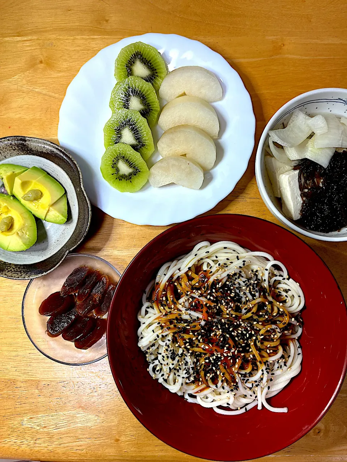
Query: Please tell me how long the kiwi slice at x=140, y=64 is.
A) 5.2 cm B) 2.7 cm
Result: A
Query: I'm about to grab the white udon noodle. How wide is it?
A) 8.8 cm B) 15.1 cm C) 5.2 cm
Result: B
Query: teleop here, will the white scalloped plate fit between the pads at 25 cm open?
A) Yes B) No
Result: A
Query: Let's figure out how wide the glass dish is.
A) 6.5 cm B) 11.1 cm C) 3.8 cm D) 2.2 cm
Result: B
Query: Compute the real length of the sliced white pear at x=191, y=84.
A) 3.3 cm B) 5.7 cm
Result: B
